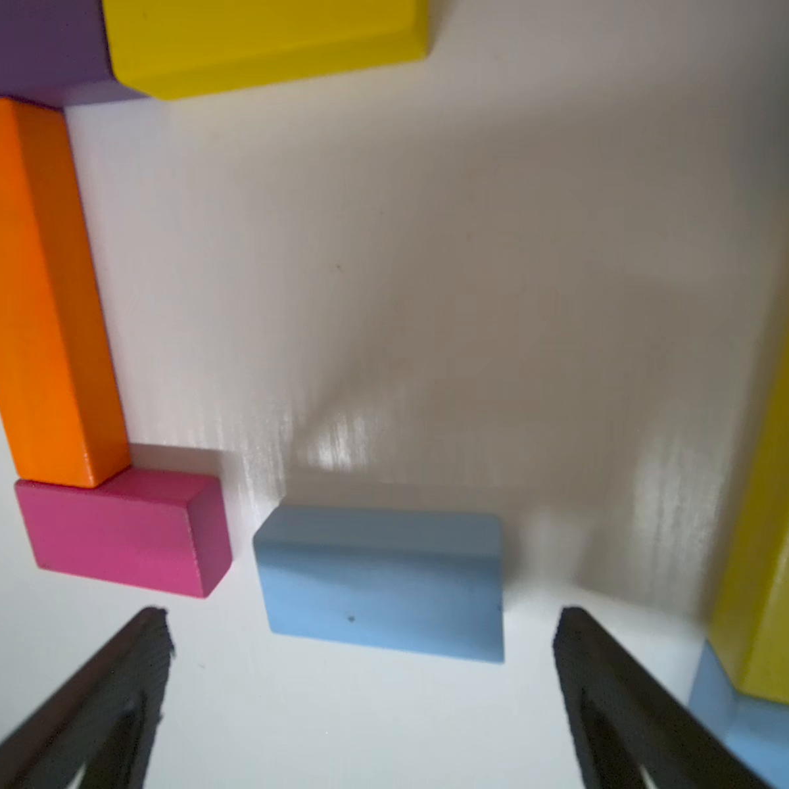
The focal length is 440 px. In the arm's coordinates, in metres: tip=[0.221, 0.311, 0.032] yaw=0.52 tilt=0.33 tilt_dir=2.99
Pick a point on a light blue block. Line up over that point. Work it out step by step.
Light blue block: pixel (381, 588)
Where the gripper would land: (369, 604)
Gap right in the picture ≈ 0.003 m
Gap up in the picture ≈ 0.005 m
Picture right, in the arm's axes = (cos(yaw), sin(yaw)) = (cos(0.52), sin(0.52)) = (0.868, 0.497)
Picture up, in the arm's axes = (-sin(yaw), cos(yaw)) = (-0.497, 0.868)
Move = gap right · picture right + gap up · picture up = 0.003 · (0.868, 0.497) + 0.005 · (-0.497, 0.868) = (0.000, 0.006) m
Goal = tip + move = (0.221, 0.311) + (0.000, 0.006) = (0.221, 0.317) m
Length of the move = √(0.000² + 0.006²) = 0.006 m
Lined up before moving (within 0.02 m)? 0.006 < 0.02, so yes
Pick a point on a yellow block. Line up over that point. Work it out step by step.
Yellow block: pixel (265, 41)
Where the gripper would land: (369, 604)
Gap right in the picture ≈ -0.021 m
Gap up in the picture ≈ 0.110 m
Picture right, in the arm's axes = (cos(yaw), sin(yaw)) = (cos(0.52), sin(0.52)) = (0.868, 0.497)
Picture up, in the arm's axes = (-sin(yaw), cos(yaw)) = (-0.497, 0.868)
Move = gap right · picture right + gap up · picture up = -0.021 · (0.868, 0.497) + 0.110 · (-0.497, 0.868) = (-0.073, 0.085) m
Goal = tip + move = (0.221, 0.311) + (-0.073, 0.085) = (0.148, 0.396) m
Length of the move = √((-0.073)² + 0.085²) = 0.112 m
Lined up before moving (within 0.02 m)? 0.112 ≥ 0.02, so no
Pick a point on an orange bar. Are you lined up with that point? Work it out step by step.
Orange bar: pixel (27, 287)
Where the gripper would land: (369, 604)
Gap right in the picture ≈ -0.088 m
Gap up in the picture ≈ 0.068 m
Picture right, in the arm's axes = (cos(yaw), sin(yaw)) = (cos(0.52), sin(0.52)) = (0.868, 0.497)
Picture up, in the arm's axes = (-sin(yaw), cos(yaw)) = (-0.497, 0.868)
Move = gap right · picture right + gap up · picture up = -0.088 · (0.868, 0.497) + 0.068 · (-0.497, 0.868) = (-0.110, 0.015) m
Goal = tip + move = (0.221, 0.311) + (-0.110, 0.015) = (0.111, 0.326) m
Length of the move = √((-0.110)² + 0.015²) = 0.111 m
Lined up (within 0.02 m)? 0.111 ≥ 0.02, so no
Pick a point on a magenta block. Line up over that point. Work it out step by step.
Magenta block: pixel (123, 532)
Where the gripper would land: (369, 604)
Gap right in the picture ≈ -0.072 m
Gap up in the picture ≈ 0.005 m
Picture right, in the arm's axes = (cos(yaw), sin(yaw)) = (cos(0.52), sin(0.52)) = (0.868, 0.497)
Picture up, in the arm's axes = (-sin(yaw), cos(yaw)) = (-0.497, 0.868)
Move = gap right · picture right + gap up · picture up = -0.072 · (0.868, 0.497) + 0.005 · (-0.497, 0.868) = (-0.065, -0.031) m
Goal = tip + move = (0.221, 0.311) + (-0.065, -0.031) = (0.156, 0.280) m
Length of the move = √((-0.065)² + (-0.031)²) = 0.072 m
Lined up before moving (within 0.02 m)? 0.072 ≥ 0.02, so no
